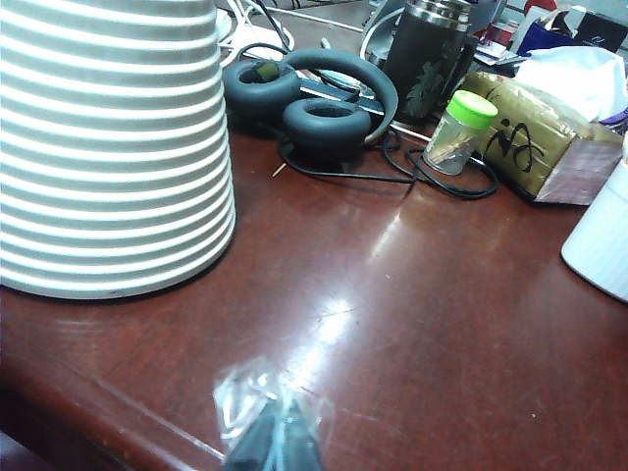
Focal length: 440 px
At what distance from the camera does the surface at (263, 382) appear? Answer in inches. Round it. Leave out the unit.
9
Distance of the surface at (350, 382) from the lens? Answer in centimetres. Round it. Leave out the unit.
25
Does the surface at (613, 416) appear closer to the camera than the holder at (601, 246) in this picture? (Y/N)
Y
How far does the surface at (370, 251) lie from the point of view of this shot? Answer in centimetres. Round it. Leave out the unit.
35
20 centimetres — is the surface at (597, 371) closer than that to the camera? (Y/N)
N
